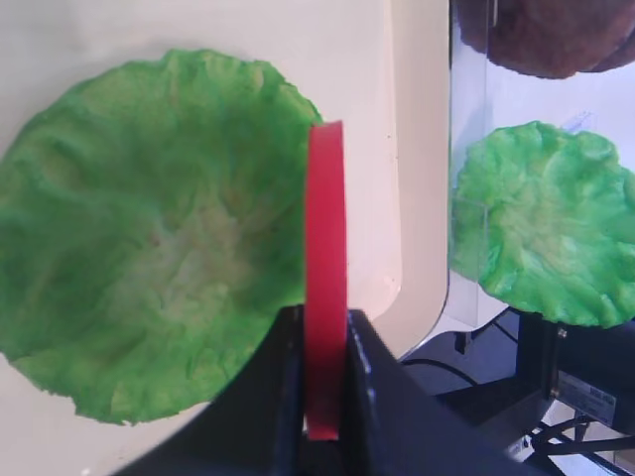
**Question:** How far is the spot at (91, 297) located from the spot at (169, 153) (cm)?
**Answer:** 4.7 centimeters

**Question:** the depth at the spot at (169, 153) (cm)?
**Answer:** 14.4 centimeters

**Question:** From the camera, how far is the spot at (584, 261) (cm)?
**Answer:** 25.6 centimeters

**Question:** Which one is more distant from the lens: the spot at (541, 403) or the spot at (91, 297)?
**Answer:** the spot at (541, 403)

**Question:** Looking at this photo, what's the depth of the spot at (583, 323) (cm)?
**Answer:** 27.0 centimeters

